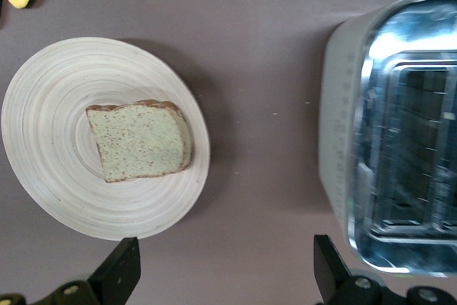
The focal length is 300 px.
Relative to the gripper, is the plate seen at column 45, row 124 on the left? -> Yep
How big is the sideways gap from the hand to the chrome toaster, and which way? -> 16.8 centimetres right.
tool tip to the toast, in tool frame -> It needs 14.1 centimetres left, 2.0 centimetres up and 26.4 centimetres forward.
